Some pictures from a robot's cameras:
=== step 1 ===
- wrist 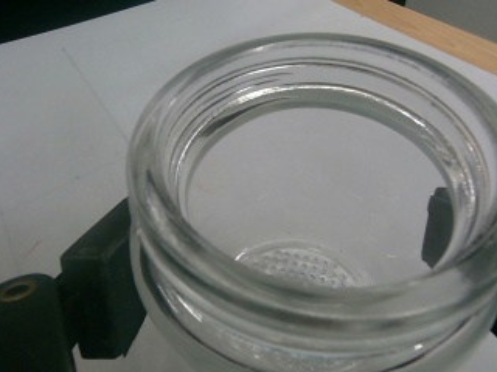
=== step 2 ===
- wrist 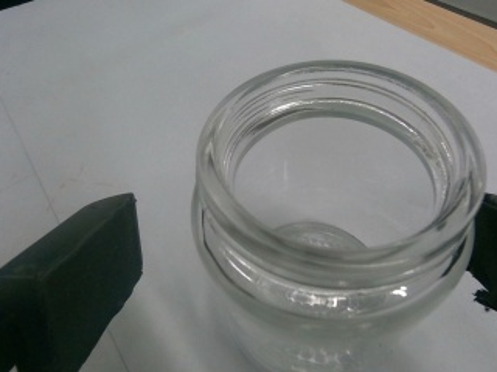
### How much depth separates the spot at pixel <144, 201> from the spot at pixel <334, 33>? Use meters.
0.091 m

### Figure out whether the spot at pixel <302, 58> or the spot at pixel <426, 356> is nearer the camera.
the spot at pixel <426, 356>

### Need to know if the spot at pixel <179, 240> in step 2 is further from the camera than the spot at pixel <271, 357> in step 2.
yep

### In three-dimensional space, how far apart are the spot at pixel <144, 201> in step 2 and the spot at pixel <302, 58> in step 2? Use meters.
0.168 m

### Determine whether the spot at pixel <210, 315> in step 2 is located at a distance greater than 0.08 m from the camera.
yep

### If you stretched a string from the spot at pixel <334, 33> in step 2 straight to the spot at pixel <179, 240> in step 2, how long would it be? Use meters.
0.222 m

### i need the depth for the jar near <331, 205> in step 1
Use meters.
0.216 m

